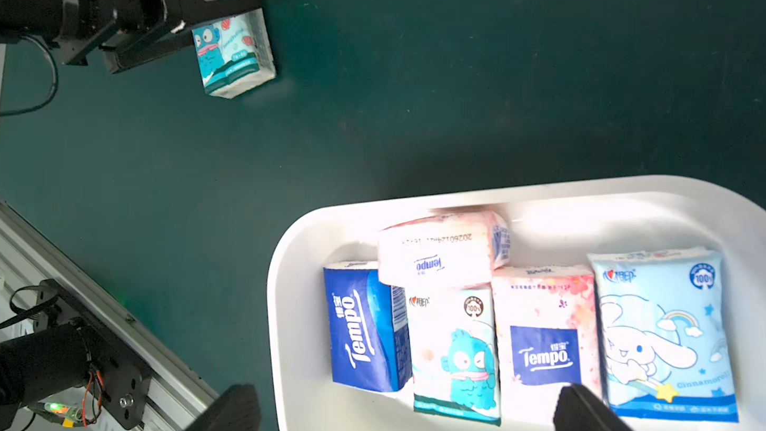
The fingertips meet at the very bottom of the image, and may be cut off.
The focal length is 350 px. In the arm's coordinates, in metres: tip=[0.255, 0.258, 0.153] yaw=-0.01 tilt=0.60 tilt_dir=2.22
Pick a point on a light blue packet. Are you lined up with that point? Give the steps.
Light blue packet: pixel (665, 331)
Where the gripper would land if it went straight down: (480, 310)
Offset right in the image: about 0.086 m
Offset up in the image: about -0.001 m
Image right, in the arm's axes = (cos(yaw), sin(yaw)) = (cos(-0.01), sin(-0.01)) = (1.000, -0.010)
Image up, in the arm's axes = (-sin(yaw), cos(yaw)) = (0.010, 1.000)
Move = offset right * image right + offset up * image up = 0.086 * (1.000, -0.010) + (-0.001) * (0.010, 1.000) = (0.086, -0.002) m
New position = tip + move = (0.255, 0.258) + (0.086, -0.002) = (0.341, 0.256) m
Length of the move = sqrt(0.086^2 + (-0.002)^2) = 0.086 m
Lined up (within 0.02 m)? 0.086 >= 0.02, so no
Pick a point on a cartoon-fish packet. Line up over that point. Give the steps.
Cartoon-fish packet: pixel (458, 353)
Where the gripper would land if it went straight down: (480, 310)
Offset right in the image: about -0.012 m
Offset up in the image: about -0.025 m
Image right, in the arm's axes = (cos(yaw), sin(yaw)) = (cos(-0.01), sin(-0.01)) = (1.000, -0.010)
Image up, in the arm's axes = (-sin(yaw), cos(yaw)) = (0.010, 1.000)
Move = offset right * image right + offset up * image up = -0.012 * (1.000, -0.010) + (-0.025) * (0.010, 1.000) = (-0.012, -0.025) m
New position = tip + move = (0.255, 0.258) + (-0.012, -0.025) = (0.243, 0.233) m
Length of the move = sqrt((-0.012)^2 + (-0.025)^2) = 0.028 m
Lined up already (within 0.02 m)? 0.028 >= 0.02, so no
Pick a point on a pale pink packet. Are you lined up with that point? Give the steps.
Pale pink packet: pixel (441, 248)
Where the gripper would land if it went straight down: (480, 310)
Offset right in the image: about -0.010 m
Offset up in the image: about 0.035 m
Image right, in the arm's axes = (cos(yaw), sin(yaw)) = (cos(-0.01), sin(-0.01)) = (1.000, -0.010)
Image up, in the arm's axes = (-sin(yaw), cos(yaw)) = (0.010, 1.000)
Move = offset right * image right + offset up * image up = -0.010 * (1.000, -0.010) + 0.035 * (0.010, 1.000) = (-0.010, 0.035) m
New position = tip + move = (0.255, 0.258) + (-0.010, 0.035) = (0.245, 0.293) m
Length of the move = sqrt((-0.010)^2 + 0.035^2) = 0.036 m
Lined up (within 0.02 m)? 0.036 >= 0.02, so no
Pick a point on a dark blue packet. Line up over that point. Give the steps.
Dark blue packet: pixel (364, 331)
Where the gripper would land if it went straight down: (480, 310)
Offset right in the image: about -0.071 m
Offset up in the image: about -0.020 m
Image right, in the arm's axes = (cos(yaw), sin(yaw)) = (cos(-0.01), sin(-0.01)) = (1.000, -0.010)
Image up, in the arm's axes = (-sin(yaw), cos(yaw)) = (0.010, 1.000)
Move = offset right * image right + offset up * image up = -0.071 * (1.000, -0.010) + (-0.020) * (0.010, 1.000) = (-0.071, -0.019) m
New position = tip + move = (0.255, 0.258) + (-0.071, -0.019) = (0.184, 0.239) m
Length of the move = sqrt((-0.071)^2 + (-0.019)^2) = 0.073 m
Lined up already (within 0.02 m)? 0.073 >= 0.02, so no
